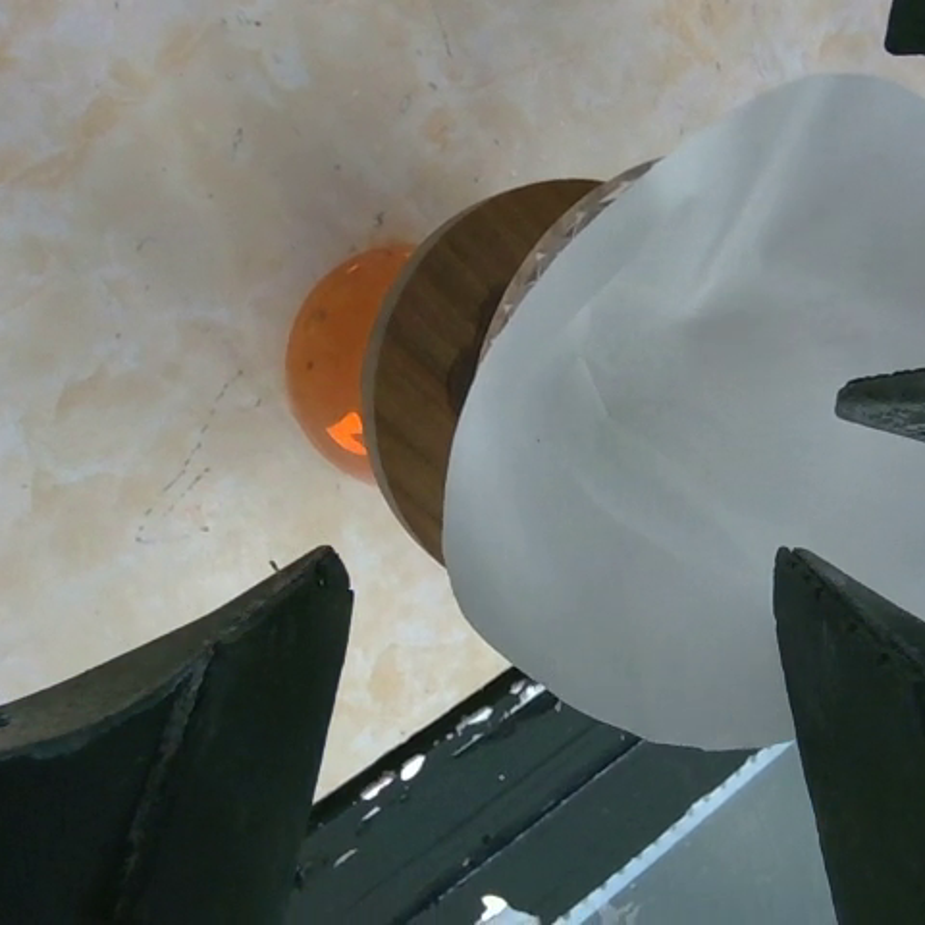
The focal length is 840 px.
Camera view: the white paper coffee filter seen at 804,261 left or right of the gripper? right
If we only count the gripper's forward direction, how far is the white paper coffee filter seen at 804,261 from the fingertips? 34 mm
